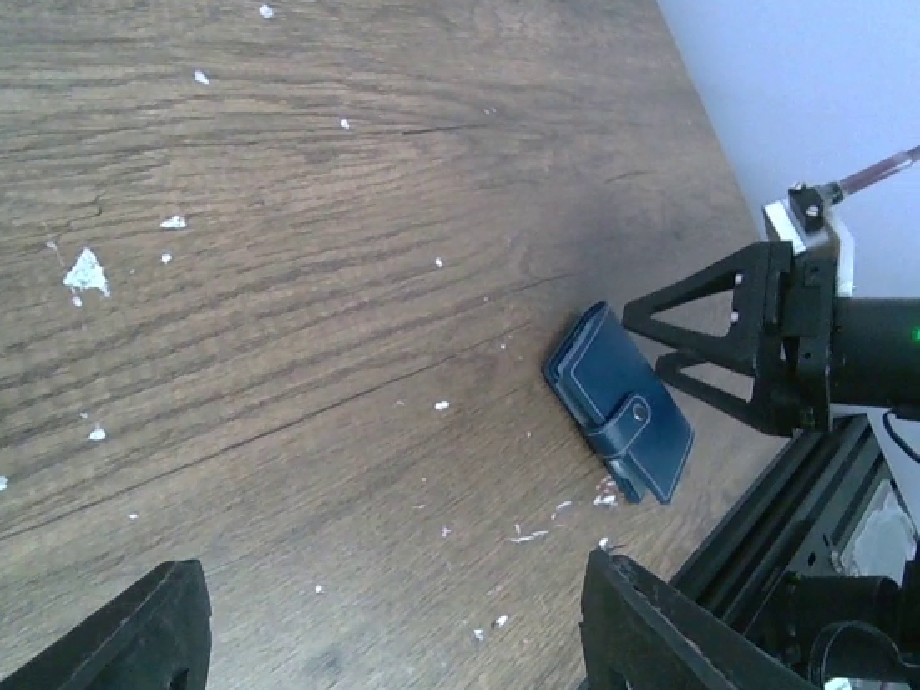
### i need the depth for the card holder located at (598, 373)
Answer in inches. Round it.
15 inches

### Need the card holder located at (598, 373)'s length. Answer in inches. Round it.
4 inches

